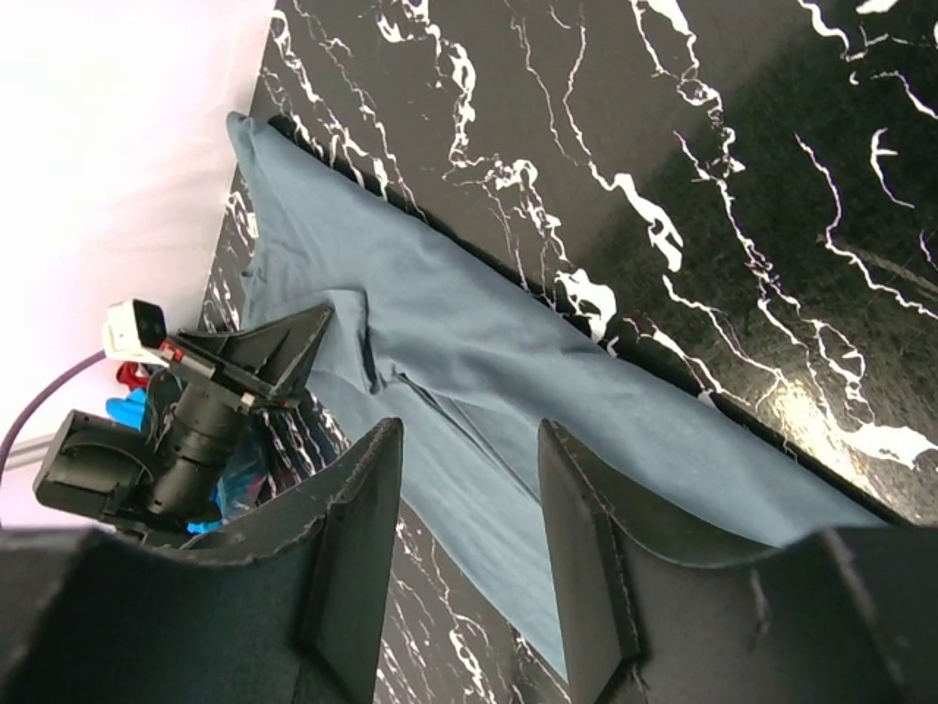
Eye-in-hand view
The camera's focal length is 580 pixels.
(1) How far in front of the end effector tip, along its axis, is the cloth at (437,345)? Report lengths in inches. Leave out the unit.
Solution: 6.7
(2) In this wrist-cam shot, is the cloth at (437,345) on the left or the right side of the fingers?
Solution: left
